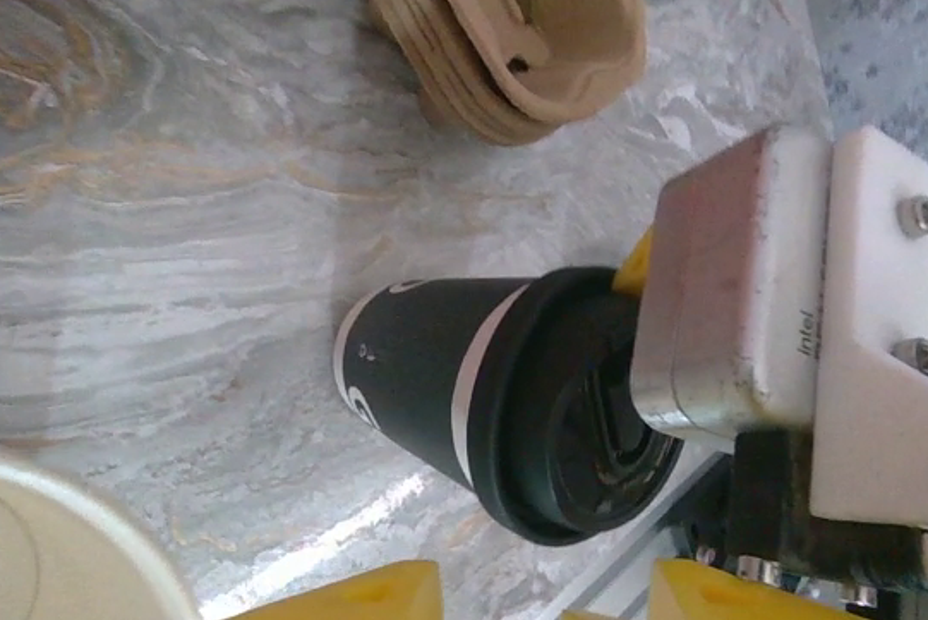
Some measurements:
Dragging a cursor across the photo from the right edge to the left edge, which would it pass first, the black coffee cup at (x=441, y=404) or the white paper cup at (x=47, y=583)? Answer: The black coffee cup.
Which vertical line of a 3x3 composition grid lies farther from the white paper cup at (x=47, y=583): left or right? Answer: Right.
